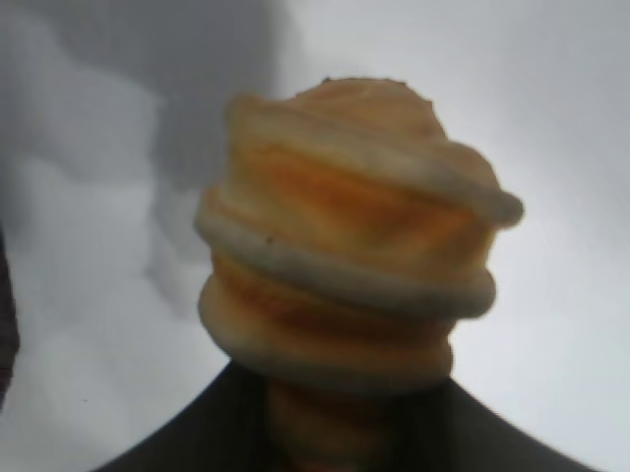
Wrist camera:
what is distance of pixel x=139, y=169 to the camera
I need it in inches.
About 9.3in.
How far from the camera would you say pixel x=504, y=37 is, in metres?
About 0.222m.
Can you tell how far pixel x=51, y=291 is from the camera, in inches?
About 9.8in.
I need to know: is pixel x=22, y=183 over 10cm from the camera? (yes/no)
Yes.
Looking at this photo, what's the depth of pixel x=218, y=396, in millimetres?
About 84mm.
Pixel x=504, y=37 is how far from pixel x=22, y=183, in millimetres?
About 228mm.
